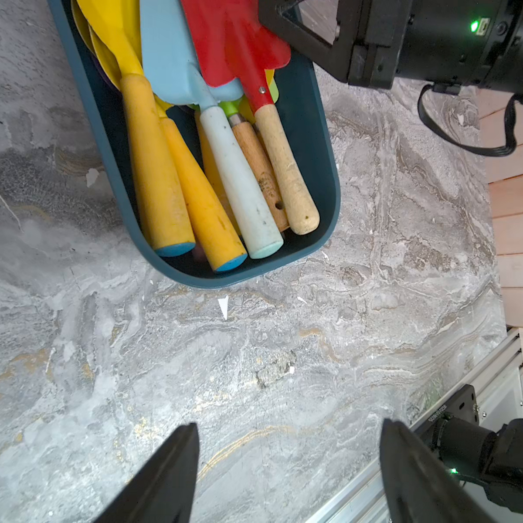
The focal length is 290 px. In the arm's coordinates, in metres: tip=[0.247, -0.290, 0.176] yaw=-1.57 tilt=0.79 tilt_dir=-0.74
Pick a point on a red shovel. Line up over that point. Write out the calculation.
Red shovel: pixel (237, 41)
Where the gripper would land: (173, 351)
Error right in the picture ~ 0.019 m
Error up in the picture ~ 0.202 m
Picture right, in the arm's axes = (cos(yaw), sin(yaw)) = (cos(-1.57), sin(-1.57)) = (0.001, -1.000)
Picture up, in the arm's axes = (-sin(yaw), cos(yaw)) = (1.000, 0.001)
Move = error right * picture right + error up * picture up = 0.019 * (0.001, -1.000) + 0.202 * (1.000, 0.001) = (0.202, -0.019) m
New position = tip + move = (0.247, -0.290) + (0.202, -0.019) = (0.449, -0.309) m
Distance to move = sqrt(0.202**2 + (-0.019)**2) = 0.203 m
Lined up before the move (within 0.02 m)? 0.203 >= 0.02, so no
